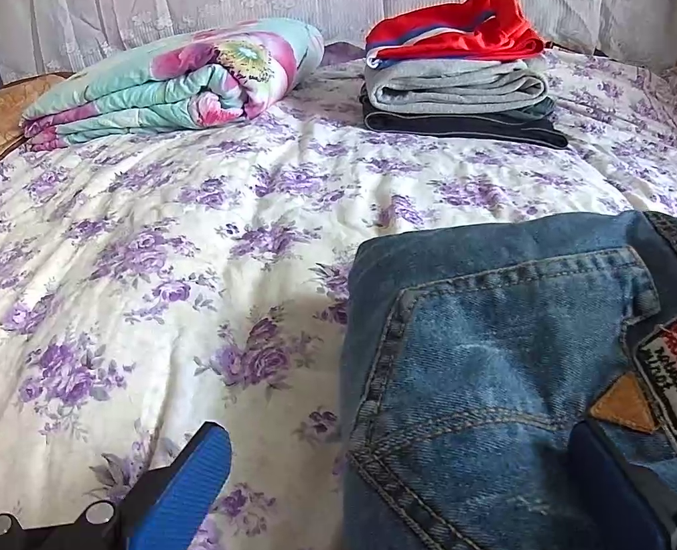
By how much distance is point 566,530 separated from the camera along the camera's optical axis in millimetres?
73

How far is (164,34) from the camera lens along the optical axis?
0.778 metres

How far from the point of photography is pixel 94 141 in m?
0.477

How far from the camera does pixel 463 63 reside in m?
0.446

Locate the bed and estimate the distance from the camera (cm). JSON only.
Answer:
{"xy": [134, 289], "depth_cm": 20.7}

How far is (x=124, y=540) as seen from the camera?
60 mm

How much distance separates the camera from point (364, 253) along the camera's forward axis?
17.6 centimetres

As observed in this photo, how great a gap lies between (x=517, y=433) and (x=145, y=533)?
0.094 meters

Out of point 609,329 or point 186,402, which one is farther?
point 186,402

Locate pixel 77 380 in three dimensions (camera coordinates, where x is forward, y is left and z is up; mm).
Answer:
(154, 119, -43)

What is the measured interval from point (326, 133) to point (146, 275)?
1.023 feet

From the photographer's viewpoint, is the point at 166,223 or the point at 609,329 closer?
the point at 609,329

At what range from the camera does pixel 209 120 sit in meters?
0.476

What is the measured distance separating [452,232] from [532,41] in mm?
442

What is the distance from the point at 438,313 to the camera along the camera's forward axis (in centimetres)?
13.1

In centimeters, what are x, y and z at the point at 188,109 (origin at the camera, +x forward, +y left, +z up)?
(47.8, 19.7, 21.3)

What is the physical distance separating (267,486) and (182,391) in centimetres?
5.6

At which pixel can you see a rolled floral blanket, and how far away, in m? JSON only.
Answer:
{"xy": [181, 81], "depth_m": 0.475}

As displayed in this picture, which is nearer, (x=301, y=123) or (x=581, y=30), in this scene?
(x=301, y=123)
